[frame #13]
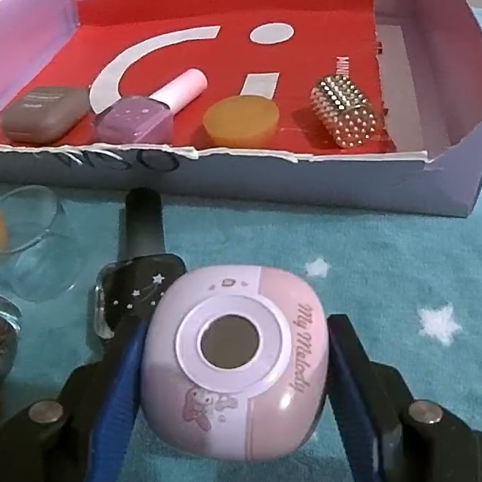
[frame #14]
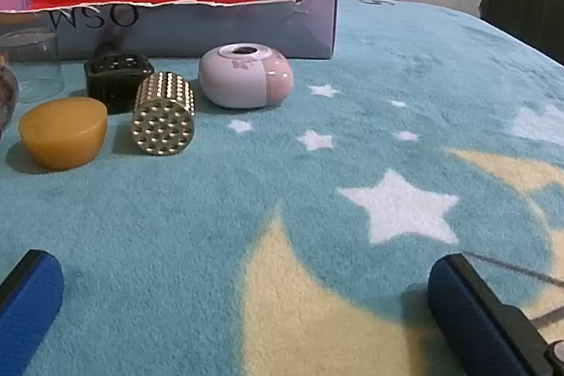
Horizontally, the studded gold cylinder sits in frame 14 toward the left.
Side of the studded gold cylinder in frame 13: right.
